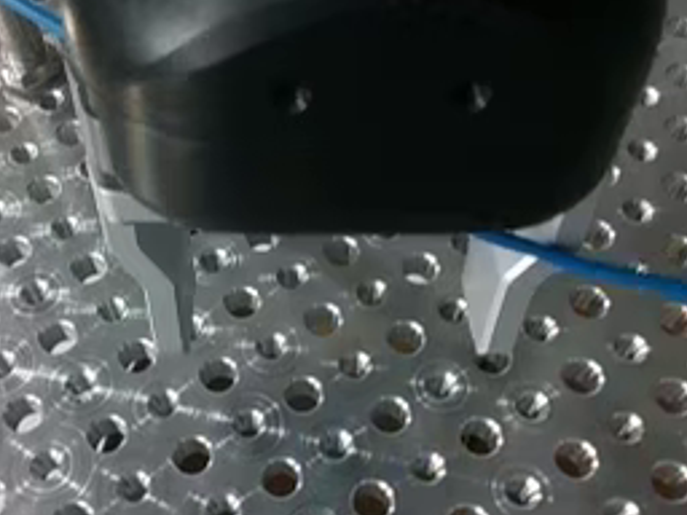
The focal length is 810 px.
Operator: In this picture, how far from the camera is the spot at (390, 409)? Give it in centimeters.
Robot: 18.6 cm
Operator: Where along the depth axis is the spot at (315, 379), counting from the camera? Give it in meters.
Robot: 0.186 m
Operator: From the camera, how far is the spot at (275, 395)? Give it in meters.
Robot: 0.184 m
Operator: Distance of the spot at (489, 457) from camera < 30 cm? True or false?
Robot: true
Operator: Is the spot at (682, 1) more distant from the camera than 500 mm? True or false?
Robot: false
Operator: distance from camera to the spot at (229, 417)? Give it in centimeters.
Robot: 18.1 cm
